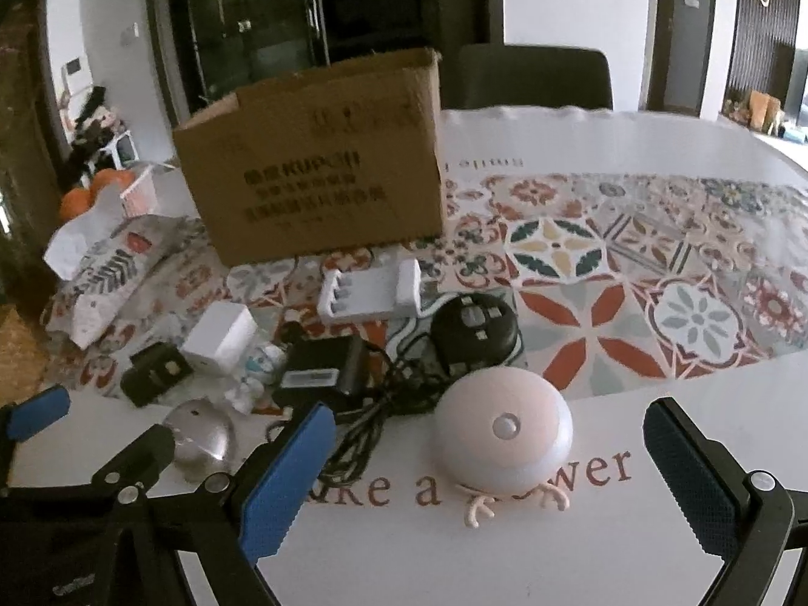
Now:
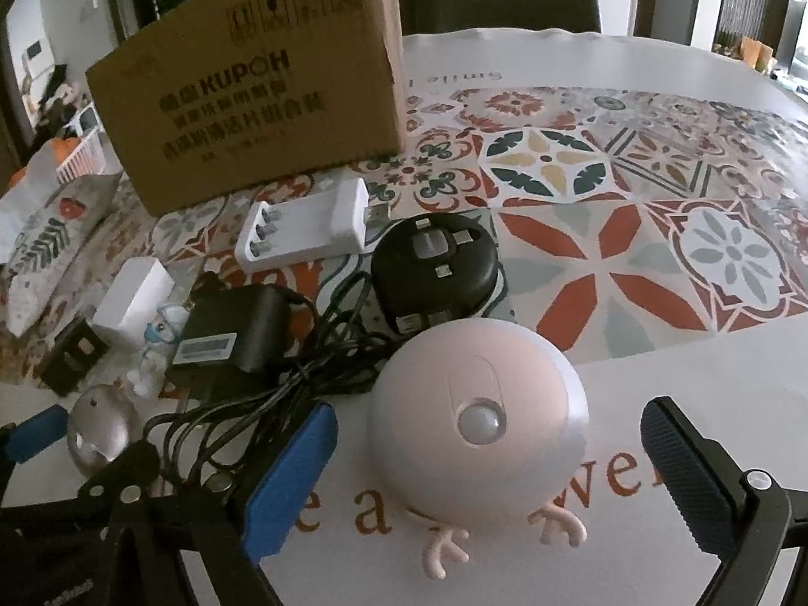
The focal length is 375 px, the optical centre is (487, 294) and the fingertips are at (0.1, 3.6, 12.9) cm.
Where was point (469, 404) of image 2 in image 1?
[499, 416]
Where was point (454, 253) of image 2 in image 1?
[489, 323]
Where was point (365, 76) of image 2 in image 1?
[419, 178]
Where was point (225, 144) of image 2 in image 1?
[301, 217]
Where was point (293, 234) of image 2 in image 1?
[363, 299]
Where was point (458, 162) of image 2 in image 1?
[488, 247]
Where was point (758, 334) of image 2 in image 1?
[710, 380]
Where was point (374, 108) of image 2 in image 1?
[425, 203]
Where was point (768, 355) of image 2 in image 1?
[717, 396]
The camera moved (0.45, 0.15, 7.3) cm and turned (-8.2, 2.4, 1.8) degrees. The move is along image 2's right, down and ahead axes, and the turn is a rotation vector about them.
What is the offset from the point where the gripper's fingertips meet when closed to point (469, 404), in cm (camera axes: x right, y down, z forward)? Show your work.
Same point in image 1: (499, 416)
Lens distortion: small
Without the rotation = (499, 416) rotated by (8.2, -2.4, -1.8) degrees = (486, 359)
Parallax in y = 359 − 404 = -45 px
Pixels from centre = 359 − 294 = 65 px
Depth = (focal length × move down − pixels from centre × move ahead) / parallax = (375 × 0.15 − 65 × 7.3) / (-45) = (56.25 − 474.5) / (-45) = -418.25 / (-45) = 9.3 cm
Right of the camera = (x − centre x) × depth / focal length = (469 − 487) × 9.3 / 375 = -0.4 cm
Down from the camera = (y − centre y) × depth / focal length = (404 − 294) × 9.3 / 375 = 2.7 cm
From the fingertips = (right, down, depth) − fingertips = (-0.4, 2.7, 9.3) − (0.1, 3.6, 12.9) = (-0.5, -0.9, -3.6) cm
Between the fingers? maybe
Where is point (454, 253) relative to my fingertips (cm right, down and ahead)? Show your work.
Same point in image 1: (489, 323)
Lens distortion: small
Without the rotation = (489, 323) rotated by (8.2, -2.4, -1.8) degrees = (473, 269)
Parallax in x = 473 − 454 = 19 px
Pixels from centre = 473 − 487 = -14 px
Depth = (focal length × move right − pixels from centre × move ahead) / parallax = (375 × 0.45 − (-14) × 7.3) / 19 = (168.75 − (-102.2)) / 19 = 270.95 / 19 = 14.3 cm
Right of the camera = (x − centre x) × depth / focal length = (454 − 487) × 14.3 / 375 = -1.3 cm
Down from the camera = (y − centre y) × depth / focal length = (253 − 294) × 14.3 / 375 = -1.6 cm
From the fingertips = (right, down, depth) − fingertips = (-1.3, -1.6, 14.3) − (0.1, 3.6, 12.9) = (-1.4, -5.2, 1.4) cm
Between the fingers? no
